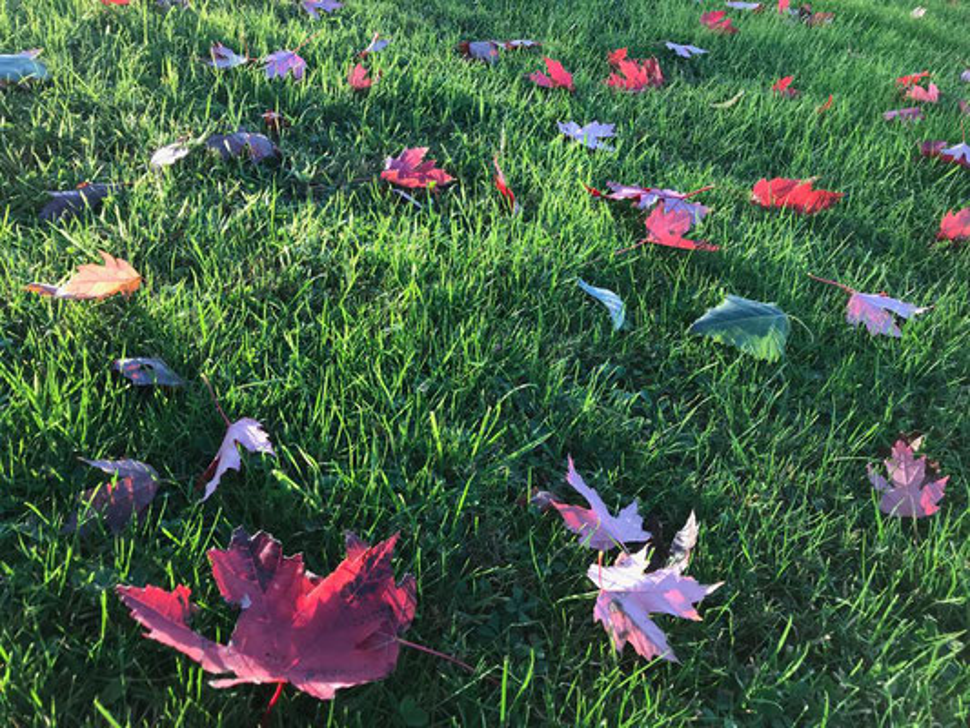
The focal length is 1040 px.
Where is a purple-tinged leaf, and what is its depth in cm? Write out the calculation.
Location: (115, 495)
Edge pixels: (66, 532), (153, 468)
Size in pixels = sqrt((153 - 66)^2 + (532 - 468)^2) = 108 px
Physical size ≈ 5.6 cm
Depth = focal length * physical size / size in pixels = 1040 * 5.6 / 108 = 53.9 cm
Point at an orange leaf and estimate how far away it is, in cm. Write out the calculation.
Location: (95, 281)
Edge pixels: (28, 290), (137, 273)
Size in pixels = sqrt((137 - 28)^2 + (290 - 273)^2) = 110 px
Physical size ≈ 6.8 cm
Depth = focal length * physical size / size in pixels = 1040 * 6.8 / 110 = 64.3 cm
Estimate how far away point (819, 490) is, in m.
0.62
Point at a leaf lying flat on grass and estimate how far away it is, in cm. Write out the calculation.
Location: (290, 616)
Edge pixels: (133, 616), (414, 616)
Size in pixels = 414 - 133 = 281 px
Physical size ≈ 12.7 cm
Depth = focal length * physical size / size in pixels = 1040 * 12.7 / 281 = 47.0 cm
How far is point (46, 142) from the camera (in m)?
0.80
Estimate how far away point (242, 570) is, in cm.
49.0
